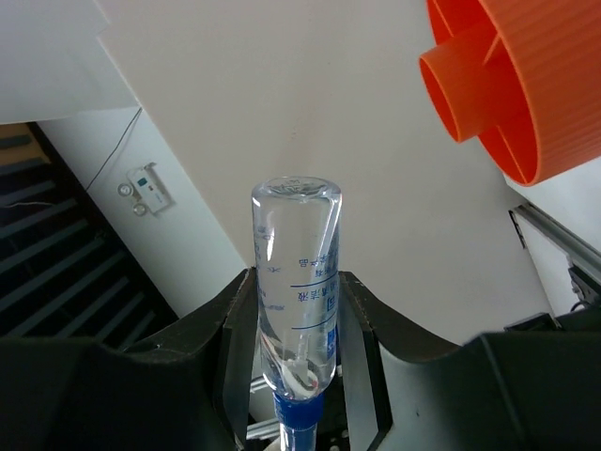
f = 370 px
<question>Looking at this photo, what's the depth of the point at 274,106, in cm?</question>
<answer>69.9cm</answer>
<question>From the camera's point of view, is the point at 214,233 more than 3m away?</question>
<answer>no</answer>
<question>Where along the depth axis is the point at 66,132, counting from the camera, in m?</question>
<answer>2.234m</answer>
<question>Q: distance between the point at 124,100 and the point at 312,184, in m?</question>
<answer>1.898m</answer>
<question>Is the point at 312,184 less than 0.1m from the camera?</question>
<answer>no</answer>
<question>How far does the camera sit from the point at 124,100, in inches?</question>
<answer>68.8in</answer>
